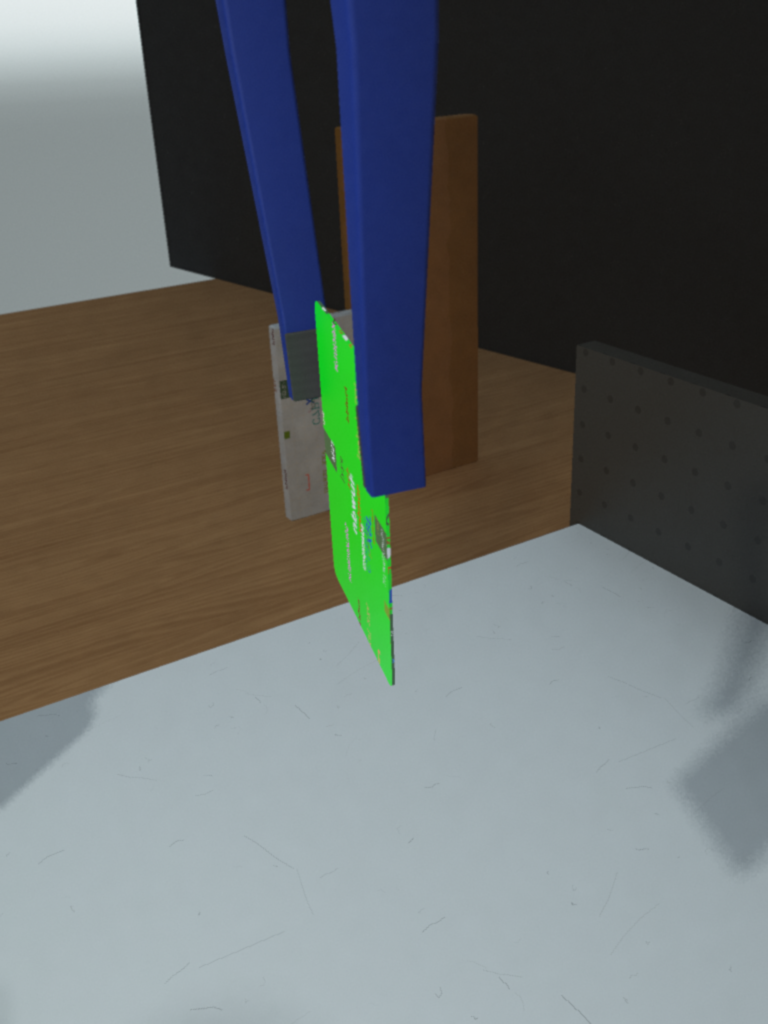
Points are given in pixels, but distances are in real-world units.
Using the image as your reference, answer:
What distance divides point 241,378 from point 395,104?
3449 millimetres

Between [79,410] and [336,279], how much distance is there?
4.527 feet

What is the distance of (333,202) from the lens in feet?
13.558

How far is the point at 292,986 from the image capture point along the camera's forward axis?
49.8cm

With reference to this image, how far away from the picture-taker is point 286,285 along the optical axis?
0.273m

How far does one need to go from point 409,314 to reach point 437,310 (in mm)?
2420

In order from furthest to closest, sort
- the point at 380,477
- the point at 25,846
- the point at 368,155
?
the point at 25,846, the point at 380,477, the point at 368,155

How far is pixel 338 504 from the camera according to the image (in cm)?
28.1

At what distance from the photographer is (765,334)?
9.486 feet

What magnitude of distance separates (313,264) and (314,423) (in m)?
2.194

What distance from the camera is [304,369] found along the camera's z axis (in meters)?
0.280

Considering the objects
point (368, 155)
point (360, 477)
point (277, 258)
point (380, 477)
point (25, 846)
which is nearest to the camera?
point (368, 155)

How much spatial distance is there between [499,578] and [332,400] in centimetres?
60.1

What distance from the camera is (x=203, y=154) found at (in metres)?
4.724

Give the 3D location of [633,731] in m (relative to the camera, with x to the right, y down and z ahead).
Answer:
(0.160, 0.141, 0.662)

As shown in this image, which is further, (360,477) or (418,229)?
(360,477)

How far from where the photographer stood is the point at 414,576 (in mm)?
2254

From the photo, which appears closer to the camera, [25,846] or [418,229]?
[418,229]

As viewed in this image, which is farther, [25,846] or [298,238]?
[25,846]

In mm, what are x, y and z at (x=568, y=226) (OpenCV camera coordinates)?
(587, -909, 3290)

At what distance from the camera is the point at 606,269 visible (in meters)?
3.231

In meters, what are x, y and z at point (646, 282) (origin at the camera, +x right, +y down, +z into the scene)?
(0.796, -0.696, 3.134)

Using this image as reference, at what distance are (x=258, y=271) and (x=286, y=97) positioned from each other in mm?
4561
